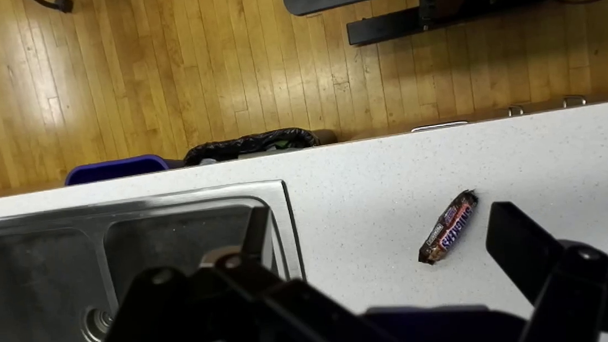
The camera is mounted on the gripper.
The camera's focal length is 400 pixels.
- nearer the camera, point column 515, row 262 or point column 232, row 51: point column 515, row 262
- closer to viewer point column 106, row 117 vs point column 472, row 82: point column 472, row 82
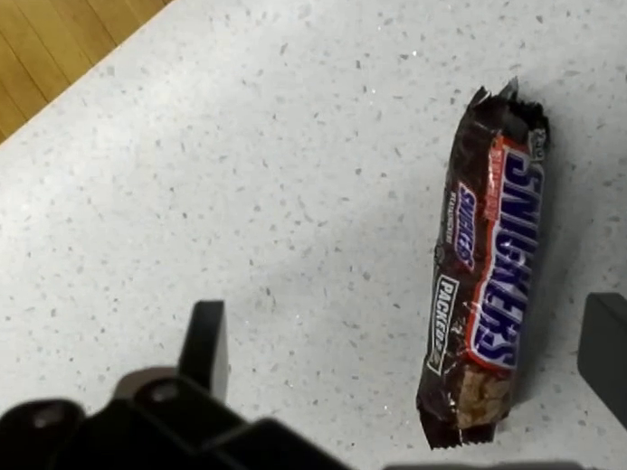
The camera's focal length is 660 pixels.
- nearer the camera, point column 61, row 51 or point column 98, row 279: point column 98, row 279
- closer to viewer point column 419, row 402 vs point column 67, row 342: point column 419, row 402
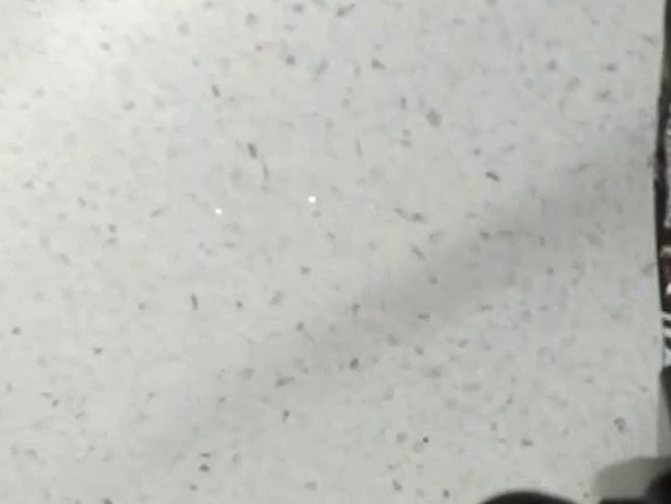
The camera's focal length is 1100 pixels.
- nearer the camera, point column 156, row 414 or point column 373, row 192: point column 373, row 192
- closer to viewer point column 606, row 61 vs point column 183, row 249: point column 606, row 61
